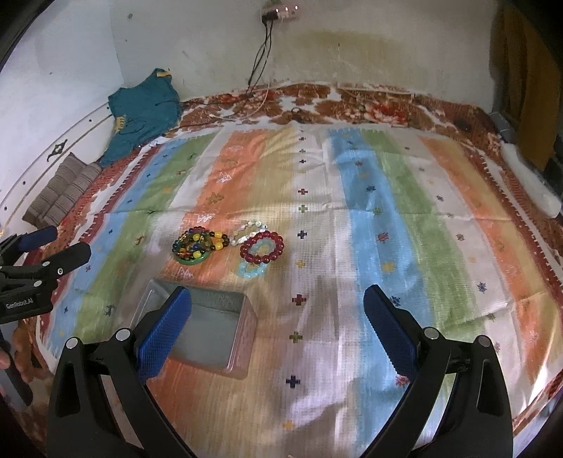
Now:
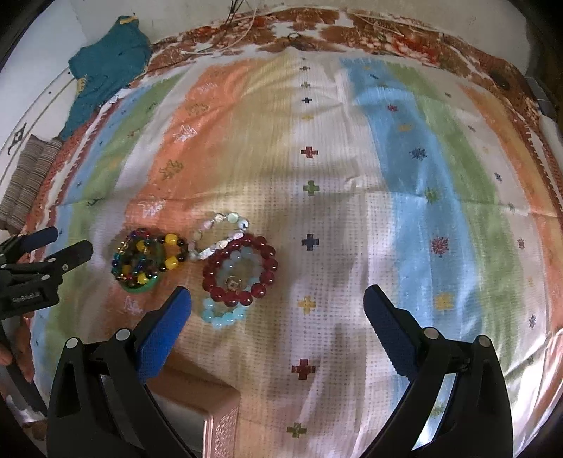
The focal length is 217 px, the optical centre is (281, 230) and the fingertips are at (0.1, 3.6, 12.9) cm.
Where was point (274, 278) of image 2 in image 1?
[282, 251]
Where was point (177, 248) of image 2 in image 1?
[222, 239]
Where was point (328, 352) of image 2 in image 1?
[314, 290]
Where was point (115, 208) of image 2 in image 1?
[172, 216]
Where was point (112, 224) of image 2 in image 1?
[171, 225]
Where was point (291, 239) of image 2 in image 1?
[292, 233]
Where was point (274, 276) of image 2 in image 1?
[282, 250]
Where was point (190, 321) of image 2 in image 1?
[227, 277]
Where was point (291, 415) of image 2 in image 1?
[292, 326]
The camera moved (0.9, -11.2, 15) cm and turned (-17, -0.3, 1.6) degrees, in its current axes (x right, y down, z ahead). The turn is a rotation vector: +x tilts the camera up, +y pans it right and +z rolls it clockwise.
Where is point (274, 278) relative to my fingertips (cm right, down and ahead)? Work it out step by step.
Match in image 1: (282, 251)
Lens distortion: small
Corrected for the turn = (282, 251) rotated by (17, 0.3, -1.6) degrees = (283, 186)
Disparity in y = 186 - 278 = -92 px
Pixels from centre = 186 - 230 = -44 px
Depth = (focal length × move down - pixels from centre × move ahead) / disparity = (217 × (-11.2) - (-44) × 15) / (-92) = (-2430.4 - (-660)) / (-92) = -1770.4 / (-92) = 19.2 cm
Right of the camera = (x - centre x) × depth / focal length = (274 - 281) × 19.2 / 217 = -0.6 cm
Down from the camera = (y - centre y) × depth / focal length = (278 - 230) × 19.2 / 217 = 4.2 cm
Offset = (right, down, depth) - fingertips = (-0.6, 4.2, 19.2) - (0.1, 3.6, 12.9) = (-0.7, 0.6, 6.3) cm
Between the fingers? no
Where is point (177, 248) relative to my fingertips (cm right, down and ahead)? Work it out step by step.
Match in image 1: (222, 239)
Lens distortion: small
Corrected for the turn = (222, 239) rotated by (17, 0.3, -1.6) degrees = (221, 175)
Disparity in y = 175 - 248 = -73 px
Pixels from centre = 175 - 230 = -55 px
Depth = (focal length × move down - pixels from centre × move ahead) / disparity = (217 × (-11.2) - (-55) × 15) / (-73) = (-2430.4 - (-825)) / (-73) = -1605.4 / (-73) = 22.0 cm
Right of the camera ≈ -11.5 cm
Down from the camera ≈ 2.0 cm
Offset = (right, down, depth) - fingertips = (-11.5, 2.0, 22.0) - (0.1, 3.6, 12.9) = (-11.6, -1.6, 9.1) cm
Between the fingers? no
